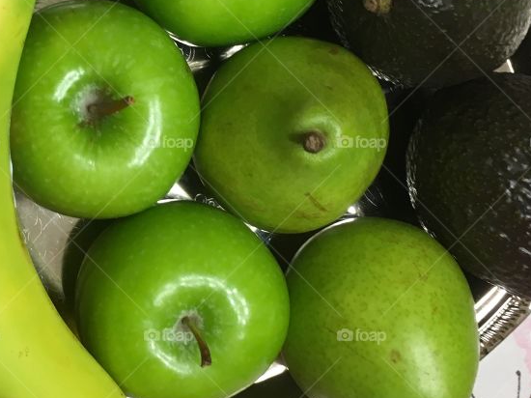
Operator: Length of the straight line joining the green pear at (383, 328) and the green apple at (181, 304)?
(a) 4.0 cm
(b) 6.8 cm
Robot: (b)
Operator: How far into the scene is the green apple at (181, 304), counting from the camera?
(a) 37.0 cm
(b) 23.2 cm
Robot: (a)
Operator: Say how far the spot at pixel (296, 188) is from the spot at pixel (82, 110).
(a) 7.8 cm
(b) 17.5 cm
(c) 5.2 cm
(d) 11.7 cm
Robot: (a)
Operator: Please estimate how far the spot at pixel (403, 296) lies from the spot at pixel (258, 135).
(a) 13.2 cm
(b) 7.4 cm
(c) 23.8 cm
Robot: (b)
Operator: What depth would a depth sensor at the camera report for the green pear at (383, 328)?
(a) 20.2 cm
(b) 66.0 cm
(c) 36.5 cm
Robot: (c)
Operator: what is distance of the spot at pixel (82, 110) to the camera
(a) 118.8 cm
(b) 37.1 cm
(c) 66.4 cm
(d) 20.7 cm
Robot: (b)
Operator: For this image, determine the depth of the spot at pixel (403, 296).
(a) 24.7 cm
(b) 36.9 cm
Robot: (b)
